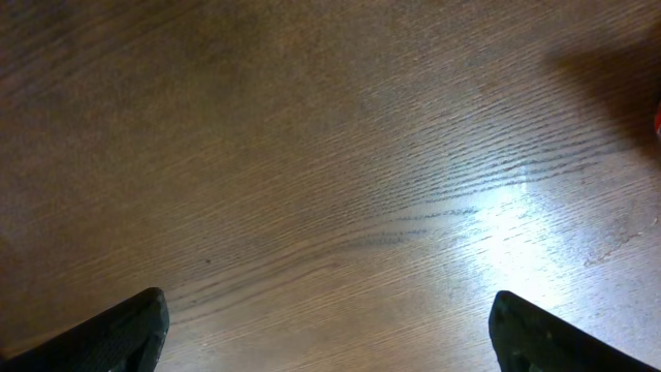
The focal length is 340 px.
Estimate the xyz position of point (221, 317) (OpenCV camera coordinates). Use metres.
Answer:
(-0.075, 0.094, 0.237)

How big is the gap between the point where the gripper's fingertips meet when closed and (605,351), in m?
0.062

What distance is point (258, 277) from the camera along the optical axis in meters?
0.226

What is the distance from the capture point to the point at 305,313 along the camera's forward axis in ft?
0.778

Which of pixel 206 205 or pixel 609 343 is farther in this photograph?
pixel 609 343

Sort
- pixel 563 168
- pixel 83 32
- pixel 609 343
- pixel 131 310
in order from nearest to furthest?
pixel 131 310
pixel 83 32
pixel 563 168
pixel 609 343

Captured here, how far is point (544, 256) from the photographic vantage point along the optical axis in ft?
0.738

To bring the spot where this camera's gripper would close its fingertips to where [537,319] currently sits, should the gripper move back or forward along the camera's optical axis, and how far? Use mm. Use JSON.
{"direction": "back", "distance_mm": 20}

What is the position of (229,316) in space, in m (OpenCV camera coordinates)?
(-0.069, 0.094, 0.237)

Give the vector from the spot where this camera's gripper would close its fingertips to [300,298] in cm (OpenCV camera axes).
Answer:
(-1.9, 4.4, 13.8)

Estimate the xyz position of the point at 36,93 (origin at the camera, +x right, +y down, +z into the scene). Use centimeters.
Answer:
(-15.8, -5.0, 18.0)

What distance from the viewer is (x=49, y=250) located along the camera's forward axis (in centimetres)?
21.5

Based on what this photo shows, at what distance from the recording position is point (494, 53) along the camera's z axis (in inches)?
7.01

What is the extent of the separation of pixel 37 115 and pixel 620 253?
37.2 centimetres

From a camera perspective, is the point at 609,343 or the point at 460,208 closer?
the point at 460,208

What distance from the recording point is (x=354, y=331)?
244 millimetres

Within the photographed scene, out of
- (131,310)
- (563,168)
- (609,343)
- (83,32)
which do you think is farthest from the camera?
(609,343)

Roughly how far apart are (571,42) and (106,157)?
26.6 centimetres

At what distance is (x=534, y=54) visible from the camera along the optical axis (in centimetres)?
17.9

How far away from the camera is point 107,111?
0.184 m

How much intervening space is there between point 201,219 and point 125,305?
0.134m

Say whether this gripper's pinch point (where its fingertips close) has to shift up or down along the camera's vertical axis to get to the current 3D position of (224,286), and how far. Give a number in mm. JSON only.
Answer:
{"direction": "down", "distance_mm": 35}

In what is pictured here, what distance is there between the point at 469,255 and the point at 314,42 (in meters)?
0.166

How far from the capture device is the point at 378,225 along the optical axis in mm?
214

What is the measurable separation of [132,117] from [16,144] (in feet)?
0.232

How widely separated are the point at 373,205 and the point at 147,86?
0.145 metres

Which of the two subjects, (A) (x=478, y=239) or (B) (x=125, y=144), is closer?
(B) (x=125, y=144)
